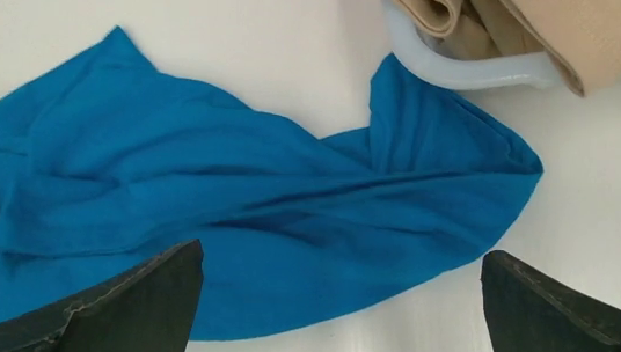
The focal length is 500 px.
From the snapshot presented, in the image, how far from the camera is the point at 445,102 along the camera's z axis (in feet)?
1.083

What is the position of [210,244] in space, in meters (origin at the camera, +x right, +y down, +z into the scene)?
(-0.062, 0.043, 0.317)

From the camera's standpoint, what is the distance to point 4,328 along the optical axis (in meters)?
0.087

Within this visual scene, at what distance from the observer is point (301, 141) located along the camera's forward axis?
32.5 centimetres

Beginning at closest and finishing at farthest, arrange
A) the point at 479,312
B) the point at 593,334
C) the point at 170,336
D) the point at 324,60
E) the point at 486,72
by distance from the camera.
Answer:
the point at 593,334 → the point at 170,336 → the point at 486,72 → the point at 479,312 → the point at 324,60

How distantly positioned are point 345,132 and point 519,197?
0.120 m

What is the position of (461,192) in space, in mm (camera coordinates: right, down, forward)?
(93, 10, 300)

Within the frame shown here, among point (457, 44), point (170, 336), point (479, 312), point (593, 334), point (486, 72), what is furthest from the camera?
point (479, 312)

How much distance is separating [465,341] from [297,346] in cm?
10.3

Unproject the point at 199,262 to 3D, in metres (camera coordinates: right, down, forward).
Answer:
(-0.033, 0.026, 0.154)

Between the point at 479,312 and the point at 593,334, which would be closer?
the point at 593,334

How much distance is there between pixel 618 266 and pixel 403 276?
129 mm

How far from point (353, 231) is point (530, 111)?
0.141 metres

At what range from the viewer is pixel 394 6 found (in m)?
0.243

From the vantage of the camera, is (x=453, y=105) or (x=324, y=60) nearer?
(x=453, y=105)

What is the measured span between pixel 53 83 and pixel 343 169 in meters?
0.237

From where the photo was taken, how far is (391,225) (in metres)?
0.306

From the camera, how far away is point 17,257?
30.6 cm

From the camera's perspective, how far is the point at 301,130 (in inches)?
12.88

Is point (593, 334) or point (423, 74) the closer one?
point (593, 334)

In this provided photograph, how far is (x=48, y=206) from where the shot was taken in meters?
0.326

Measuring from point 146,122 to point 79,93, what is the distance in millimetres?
57

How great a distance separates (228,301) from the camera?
314 mm
